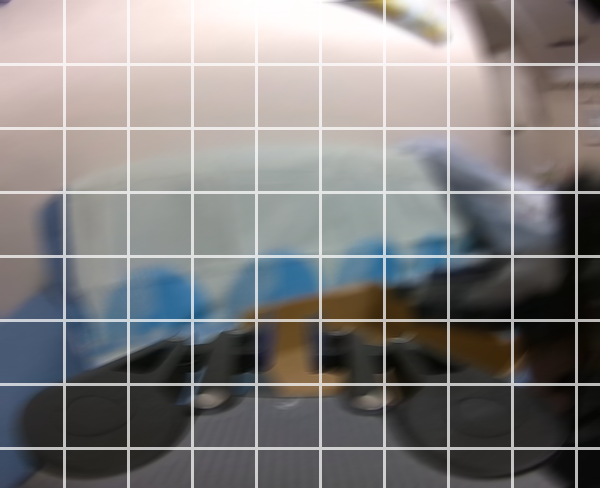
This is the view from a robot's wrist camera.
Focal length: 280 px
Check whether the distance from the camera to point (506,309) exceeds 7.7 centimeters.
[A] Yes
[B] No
A
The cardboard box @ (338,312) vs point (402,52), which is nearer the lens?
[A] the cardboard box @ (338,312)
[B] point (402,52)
A
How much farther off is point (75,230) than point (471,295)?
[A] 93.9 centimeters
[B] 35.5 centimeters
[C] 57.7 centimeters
B
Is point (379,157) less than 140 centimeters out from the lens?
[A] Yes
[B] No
A
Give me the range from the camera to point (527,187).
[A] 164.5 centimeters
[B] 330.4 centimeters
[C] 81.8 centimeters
C
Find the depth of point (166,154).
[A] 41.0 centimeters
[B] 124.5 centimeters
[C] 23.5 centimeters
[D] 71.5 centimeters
D
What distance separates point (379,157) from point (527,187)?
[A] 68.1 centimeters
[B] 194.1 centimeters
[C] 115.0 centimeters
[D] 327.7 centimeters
A
